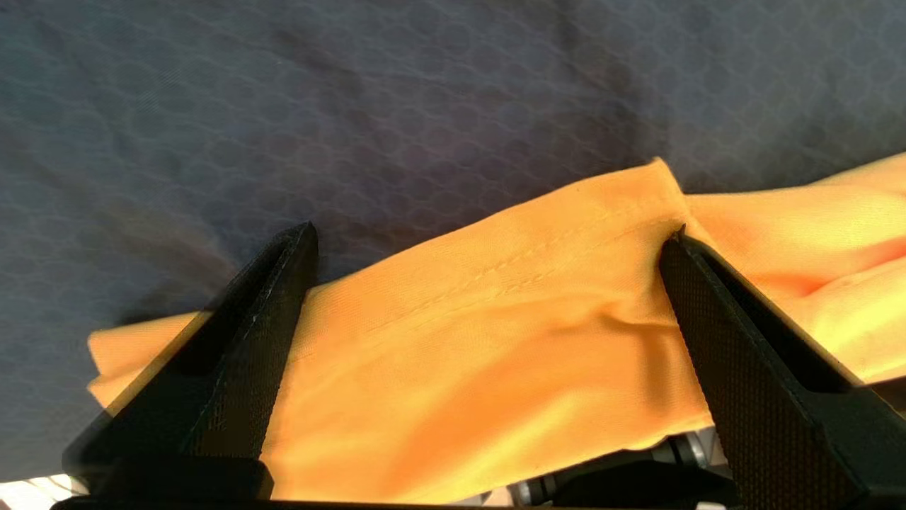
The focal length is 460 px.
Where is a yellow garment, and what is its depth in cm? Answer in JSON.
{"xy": [489, 365], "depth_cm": 12.5}
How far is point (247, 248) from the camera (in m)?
0.115
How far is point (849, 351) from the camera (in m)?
0.123
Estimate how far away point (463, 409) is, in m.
0.125
